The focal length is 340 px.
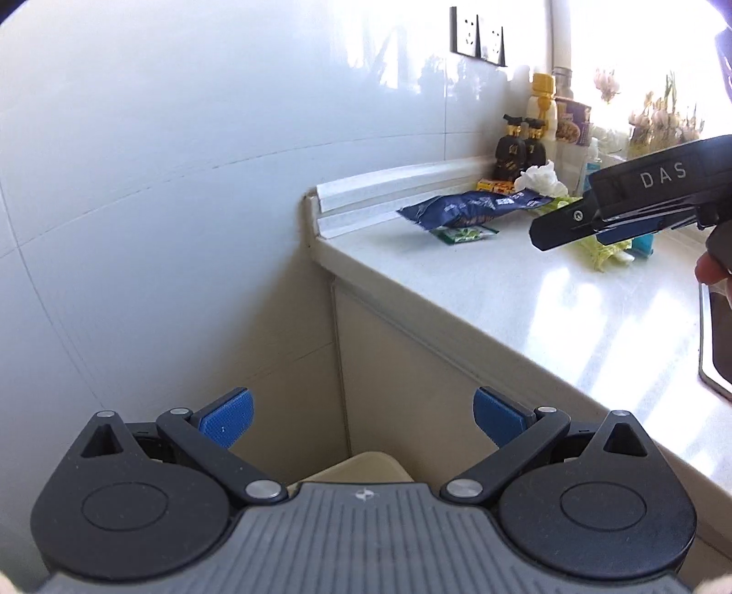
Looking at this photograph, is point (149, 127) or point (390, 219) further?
point (390, 219)

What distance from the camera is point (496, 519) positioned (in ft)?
0.16

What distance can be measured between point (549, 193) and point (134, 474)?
526mm

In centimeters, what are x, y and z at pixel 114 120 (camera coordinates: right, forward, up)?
(-23.3, 21.9, 17.3)

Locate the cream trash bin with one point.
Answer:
[361, 468]

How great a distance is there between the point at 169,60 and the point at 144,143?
0.305ft

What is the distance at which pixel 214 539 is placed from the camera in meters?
0.04

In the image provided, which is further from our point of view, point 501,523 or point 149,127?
point 149,127

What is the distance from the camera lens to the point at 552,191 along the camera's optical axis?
420 millimetres

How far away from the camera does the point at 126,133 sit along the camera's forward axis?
9.16 inches

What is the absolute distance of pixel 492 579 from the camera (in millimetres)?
36

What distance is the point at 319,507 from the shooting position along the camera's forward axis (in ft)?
0.18

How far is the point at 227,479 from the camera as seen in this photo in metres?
0.06

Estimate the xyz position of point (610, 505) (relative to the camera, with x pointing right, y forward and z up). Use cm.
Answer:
(4.8, 4.5, -3.9)

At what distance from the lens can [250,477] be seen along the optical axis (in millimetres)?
63

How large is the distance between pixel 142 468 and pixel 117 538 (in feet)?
0.07

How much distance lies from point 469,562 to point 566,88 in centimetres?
82.3

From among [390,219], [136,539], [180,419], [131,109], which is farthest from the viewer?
[390,219]
